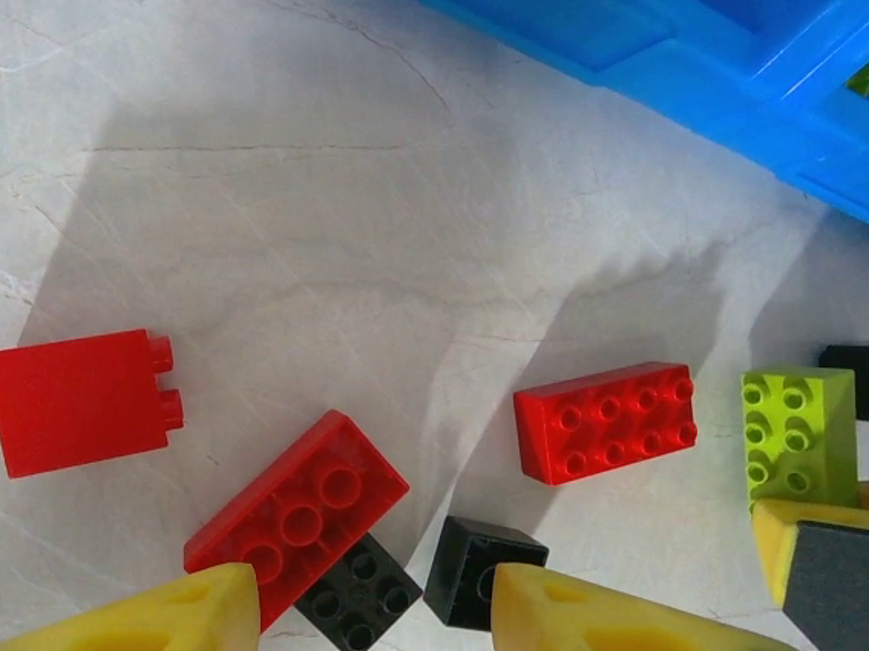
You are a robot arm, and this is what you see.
To push the lime brick near (799, 409) off the nearer of the photo's left and right edges, which side of it do I poke, right or left?
Left
After rotating the image 180 degrees, is the red block near (325, 490) on the right or left of the lime brick near (799, 409)?
Right
